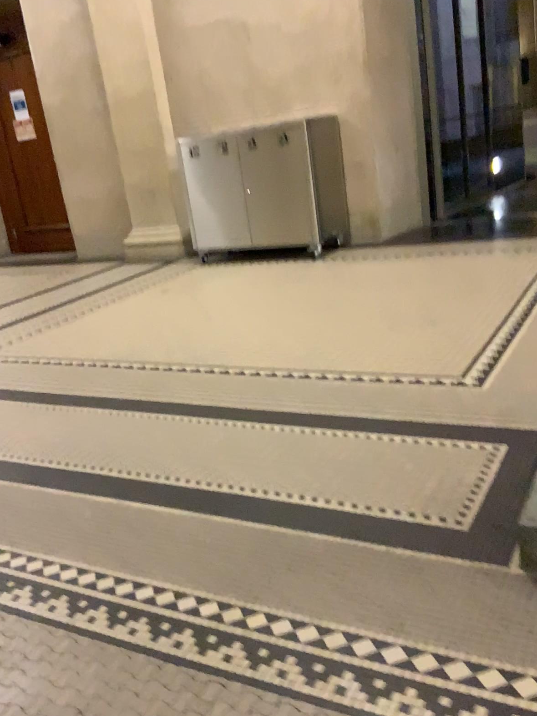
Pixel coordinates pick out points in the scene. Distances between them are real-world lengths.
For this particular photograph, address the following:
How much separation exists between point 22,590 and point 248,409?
1172 millimetres

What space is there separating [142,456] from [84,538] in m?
0.49

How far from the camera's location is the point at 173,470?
7.71 feet

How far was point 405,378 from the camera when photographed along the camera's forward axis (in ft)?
9.40

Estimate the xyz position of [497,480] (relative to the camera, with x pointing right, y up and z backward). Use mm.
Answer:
(621, -333, -2002)

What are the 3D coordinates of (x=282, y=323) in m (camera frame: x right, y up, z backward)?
(0.07, 0.18, -3.85)

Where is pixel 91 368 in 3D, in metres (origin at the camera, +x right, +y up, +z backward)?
(-0.87, -0.05, -3.57)

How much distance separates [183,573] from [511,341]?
192 cm

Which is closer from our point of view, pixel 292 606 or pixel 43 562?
pixel 292 606

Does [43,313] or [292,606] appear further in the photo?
[43,313]

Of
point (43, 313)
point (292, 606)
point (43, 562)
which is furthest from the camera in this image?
point (43, 313)

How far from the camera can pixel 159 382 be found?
3240mm

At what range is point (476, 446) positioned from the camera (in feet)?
7.28

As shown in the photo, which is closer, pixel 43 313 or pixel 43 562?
pixel 43 562

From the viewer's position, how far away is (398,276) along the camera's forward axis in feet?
15.3

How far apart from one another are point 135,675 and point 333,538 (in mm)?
611

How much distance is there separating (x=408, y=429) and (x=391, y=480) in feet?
1.15

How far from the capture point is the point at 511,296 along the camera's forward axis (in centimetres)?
382

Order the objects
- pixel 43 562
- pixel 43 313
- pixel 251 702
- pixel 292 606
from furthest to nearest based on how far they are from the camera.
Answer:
pixel 43 313, pixel 43 562, pixel 292 606, pixel 251 702

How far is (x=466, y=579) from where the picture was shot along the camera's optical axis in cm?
164

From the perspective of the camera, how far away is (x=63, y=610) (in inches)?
67.7

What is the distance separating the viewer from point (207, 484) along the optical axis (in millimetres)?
2230

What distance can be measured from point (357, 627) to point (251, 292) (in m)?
3.35
